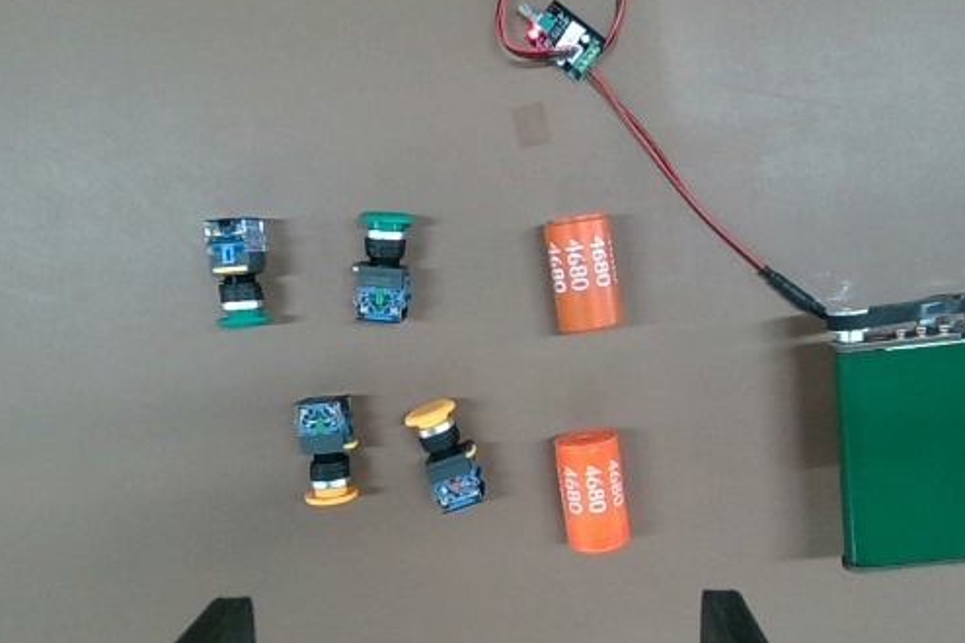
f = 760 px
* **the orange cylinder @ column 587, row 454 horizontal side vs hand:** right
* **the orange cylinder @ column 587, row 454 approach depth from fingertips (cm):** 36
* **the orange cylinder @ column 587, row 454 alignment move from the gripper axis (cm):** right 5 and down 6
